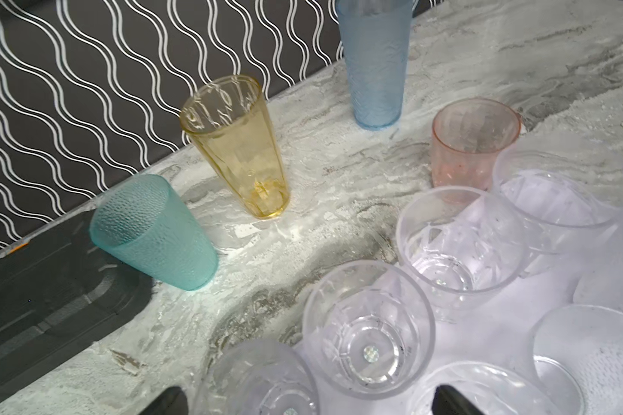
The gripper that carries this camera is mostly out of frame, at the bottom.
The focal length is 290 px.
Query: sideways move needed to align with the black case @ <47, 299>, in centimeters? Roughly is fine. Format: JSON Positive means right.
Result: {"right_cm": -27}
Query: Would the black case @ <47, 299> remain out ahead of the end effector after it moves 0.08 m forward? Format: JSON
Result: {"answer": true}
